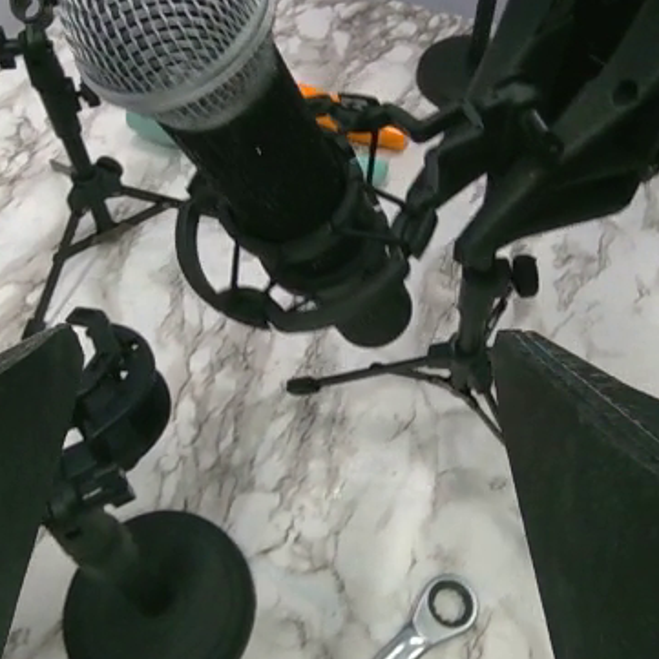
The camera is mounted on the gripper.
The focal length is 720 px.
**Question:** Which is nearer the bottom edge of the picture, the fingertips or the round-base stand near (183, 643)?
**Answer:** The round-base stand near (183, 643) is nearer the bottom of the picture than the fingertips.

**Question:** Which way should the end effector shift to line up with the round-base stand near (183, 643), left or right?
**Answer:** For the round-base stand near (183, 643), it's left.

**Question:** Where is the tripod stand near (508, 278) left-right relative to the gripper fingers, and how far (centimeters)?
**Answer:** That's 8.7cm to the right.

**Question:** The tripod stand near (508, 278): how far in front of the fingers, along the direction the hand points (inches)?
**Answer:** 4.3in.

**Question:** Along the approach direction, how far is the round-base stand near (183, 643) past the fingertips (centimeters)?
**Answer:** 0.9cm more.

